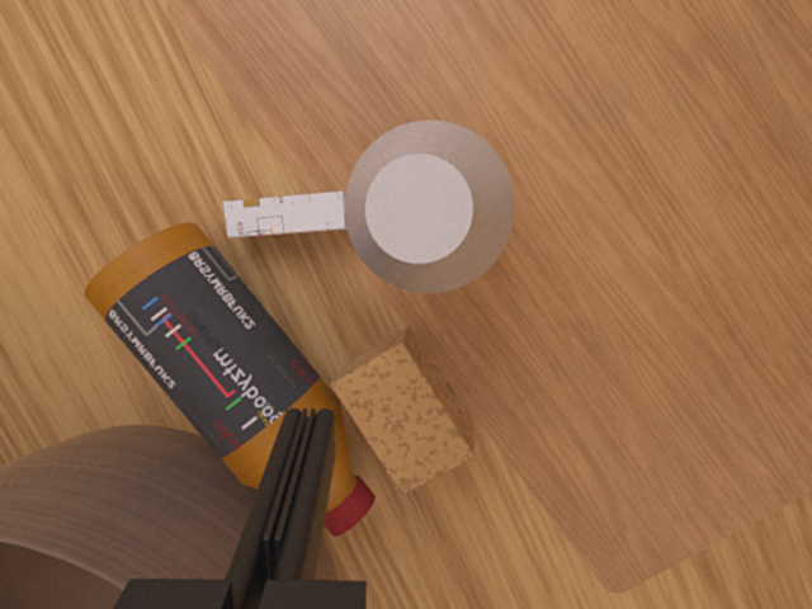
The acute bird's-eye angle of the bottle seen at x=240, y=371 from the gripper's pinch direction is 50°.
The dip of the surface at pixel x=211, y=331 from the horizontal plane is 35°.
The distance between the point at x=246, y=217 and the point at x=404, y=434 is 13.6 cm.
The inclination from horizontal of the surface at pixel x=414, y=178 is 0°.
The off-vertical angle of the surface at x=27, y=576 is 90°.
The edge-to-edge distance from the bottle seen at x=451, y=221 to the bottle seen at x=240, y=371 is 7.1 cm.
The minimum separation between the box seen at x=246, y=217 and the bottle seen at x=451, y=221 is 1.6 cm.
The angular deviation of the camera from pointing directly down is 12°.
